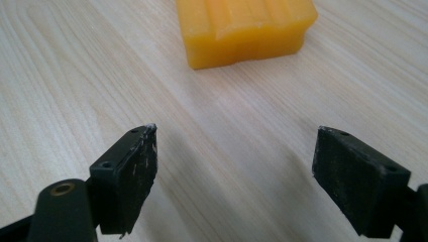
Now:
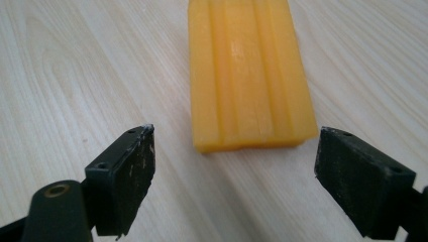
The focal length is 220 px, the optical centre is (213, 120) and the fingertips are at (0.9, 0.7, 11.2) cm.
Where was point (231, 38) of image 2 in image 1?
out of view
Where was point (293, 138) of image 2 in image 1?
[291, 23]
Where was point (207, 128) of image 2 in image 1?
[196, 21]
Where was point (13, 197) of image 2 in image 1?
out of view
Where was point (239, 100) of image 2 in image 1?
out of view
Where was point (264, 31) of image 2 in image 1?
out of view
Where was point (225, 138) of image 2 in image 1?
[217, 31]
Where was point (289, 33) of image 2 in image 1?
out of view
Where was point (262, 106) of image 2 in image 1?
out of view
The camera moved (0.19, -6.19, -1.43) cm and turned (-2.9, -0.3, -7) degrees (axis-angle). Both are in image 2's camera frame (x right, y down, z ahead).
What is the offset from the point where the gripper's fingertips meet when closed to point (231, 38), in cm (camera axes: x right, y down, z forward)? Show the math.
Same point in image 1: out of view, so can't triangulate
Depth ~ 14.2 cm
Right of the camera = (x - centre x) * depth / focal length = (231 - 213) * 14.2 / 220 = 1.2 cm
Down from the camera = (y - centre y) * depth / focal length = (38 - 120) * 14.2 / 220 = -5.3 cm
Offset = (right, down, depth) - fingertips = (1.2, -5.3, 14.2) - (0.9, 0.7, 11.2) = (0.3, -6.0, 3.0) cm
Would the fingertips close on that exact spot? no
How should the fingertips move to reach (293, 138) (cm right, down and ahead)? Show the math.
Same point in image 1: (291, 23)
Lens distortion: small
With the camera's turn undone = (291, 23) rotated by (2.9, 0.3, 7) degrees = (306, 20)
Parallax in y = 20 - 138 = -118 px
Pixels from centre = 20 - 120 = -100 px
Depth = (focal length * move down - pixels from centre * move ahead) / parallax = (220 * (-6.19) - (-100) * (-1.43)) / (-118) = (-1361.8 - 143) / (-118) = -1504.8 / (-118) = 12.8 cm
Right of the camera = (x - centre x) * depth / focal length = (293 - 213) * 12.8 / 220 = 4.7 cm
Down from the camera = (y - centre y) * depth / focal length = (138 - 120) * 12.8 / 220 = 1.0 cm
Offset = (right, down, depth) - fingertips = (4.7, 1.0, 12.8) - (0.9, 0.7, 11.2) = (3.8, 0.3, 1.6) cm
Would the fingertips close on that exact spot? maybe
